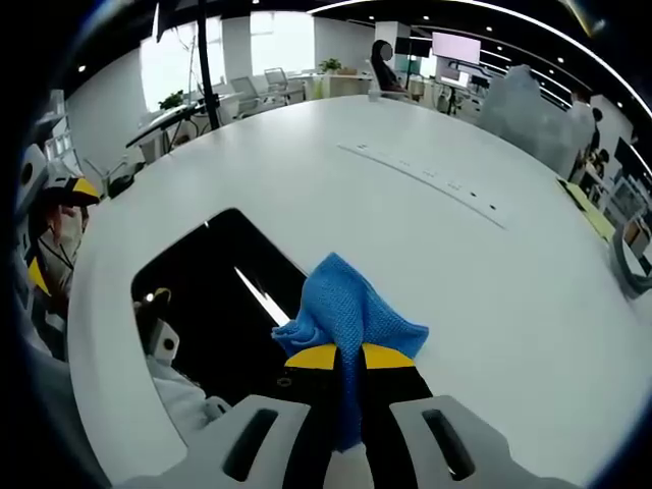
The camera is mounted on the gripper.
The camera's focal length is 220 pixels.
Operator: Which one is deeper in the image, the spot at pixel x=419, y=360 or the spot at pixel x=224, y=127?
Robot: The spot at pixel x=224, y=127
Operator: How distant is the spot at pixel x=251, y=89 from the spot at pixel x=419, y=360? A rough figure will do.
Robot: ~124 inches
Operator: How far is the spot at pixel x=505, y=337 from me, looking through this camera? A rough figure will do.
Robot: ~5 inches
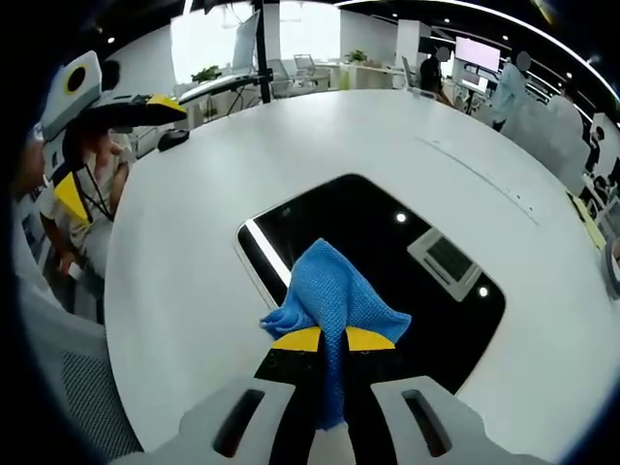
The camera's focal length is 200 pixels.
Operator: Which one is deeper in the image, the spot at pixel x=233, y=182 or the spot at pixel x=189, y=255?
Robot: The spot at pixel x=233, y=182
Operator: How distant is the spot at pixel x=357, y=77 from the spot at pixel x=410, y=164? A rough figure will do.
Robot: ~154 inches
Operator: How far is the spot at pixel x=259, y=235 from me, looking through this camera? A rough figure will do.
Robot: ~7 inches
